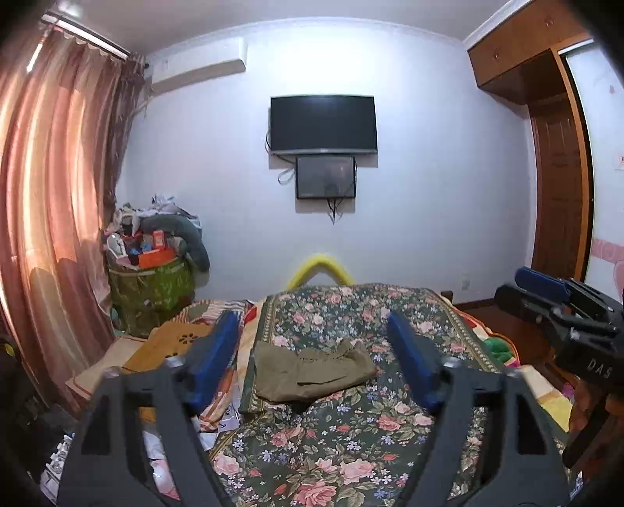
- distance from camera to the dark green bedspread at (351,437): 0.3 metres
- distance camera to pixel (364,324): 0.9 metres
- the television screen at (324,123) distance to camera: 1.5 metres
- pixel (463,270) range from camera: 1.8 metres
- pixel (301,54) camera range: 1.4 metres
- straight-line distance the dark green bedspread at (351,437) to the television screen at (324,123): 1.7 metres
